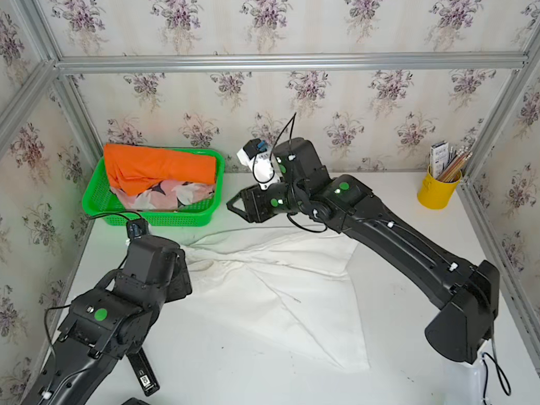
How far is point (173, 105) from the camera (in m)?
1.09
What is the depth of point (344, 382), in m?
0.84
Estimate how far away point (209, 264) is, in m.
0.93
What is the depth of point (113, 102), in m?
1.08
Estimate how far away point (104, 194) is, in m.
1.12
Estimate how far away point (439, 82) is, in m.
1.05
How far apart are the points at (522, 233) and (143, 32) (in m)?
1.13
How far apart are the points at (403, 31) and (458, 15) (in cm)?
13.2
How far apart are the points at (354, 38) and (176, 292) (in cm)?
74.9
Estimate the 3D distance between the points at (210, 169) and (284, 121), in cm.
26.6
